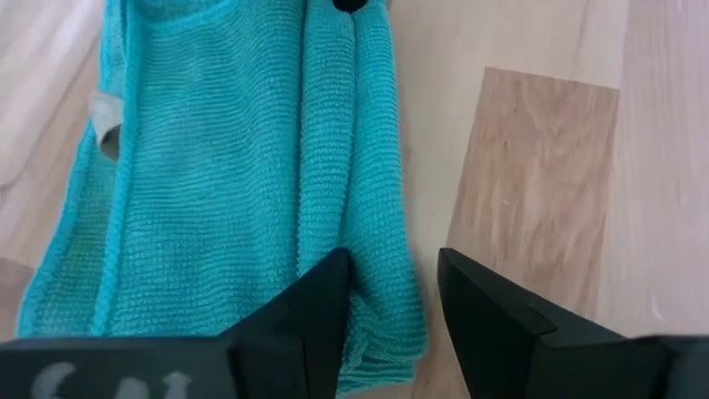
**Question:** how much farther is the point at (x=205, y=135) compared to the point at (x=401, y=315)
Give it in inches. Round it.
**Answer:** 1 inch.

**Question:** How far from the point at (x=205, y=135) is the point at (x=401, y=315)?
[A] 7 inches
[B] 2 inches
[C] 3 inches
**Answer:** C

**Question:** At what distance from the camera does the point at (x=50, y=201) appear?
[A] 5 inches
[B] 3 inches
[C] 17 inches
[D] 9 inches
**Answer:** A

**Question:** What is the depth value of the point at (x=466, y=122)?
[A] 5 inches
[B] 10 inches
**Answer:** A

